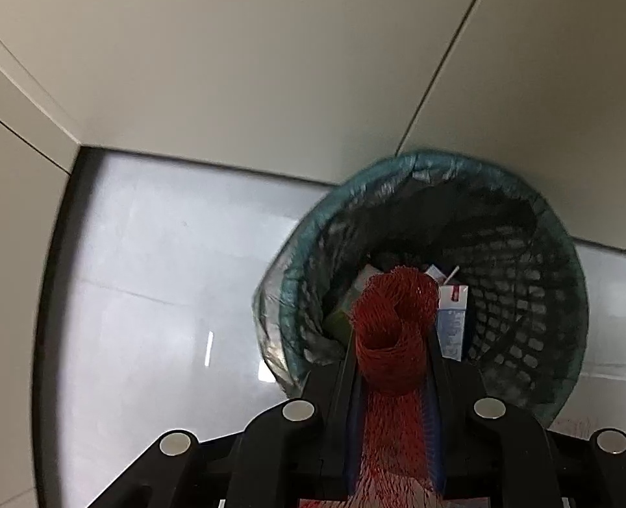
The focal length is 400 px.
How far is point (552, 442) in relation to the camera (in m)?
0.06

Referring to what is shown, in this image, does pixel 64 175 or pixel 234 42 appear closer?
pixel 234 42

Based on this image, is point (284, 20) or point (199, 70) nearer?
point (284, 20)

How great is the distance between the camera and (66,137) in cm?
46.7

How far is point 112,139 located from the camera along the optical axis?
47.0 cm

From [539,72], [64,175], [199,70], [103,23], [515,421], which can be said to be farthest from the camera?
[64,175]

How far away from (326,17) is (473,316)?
43.6cm

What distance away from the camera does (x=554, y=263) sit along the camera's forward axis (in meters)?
0.34

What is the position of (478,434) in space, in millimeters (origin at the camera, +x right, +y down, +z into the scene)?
(31, 36, 68)

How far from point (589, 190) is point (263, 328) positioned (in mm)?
336

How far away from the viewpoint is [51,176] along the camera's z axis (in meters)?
0.46

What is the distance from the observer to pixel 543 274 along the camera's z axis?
0.35 meters

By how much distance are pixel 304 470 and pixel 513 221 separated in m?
0.36

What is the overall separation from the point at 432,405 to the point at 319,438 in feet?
0.09

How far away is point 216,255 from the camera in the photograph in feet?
1.91

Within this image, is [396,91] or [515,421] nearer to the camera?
[515,421]

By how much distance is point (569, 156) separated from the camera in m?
0.28

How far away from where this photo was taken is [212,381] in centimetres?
55.2

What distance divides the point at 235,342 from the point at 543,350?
0.40 metres

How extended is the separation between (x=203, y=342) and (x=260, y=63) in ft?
1.36

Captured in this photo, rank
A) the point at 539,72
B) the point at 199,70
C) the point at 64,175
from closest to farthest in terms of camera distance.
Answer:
the point at 539,72, the point at 199,70, the point at 64,175

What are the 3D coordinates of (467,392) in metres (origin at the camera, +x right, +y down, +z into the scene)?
(0.033, 0.031, 0.080)

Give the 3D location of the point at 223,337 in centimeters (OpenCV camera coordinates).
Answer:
(-13.2, 11.8, 56.3)
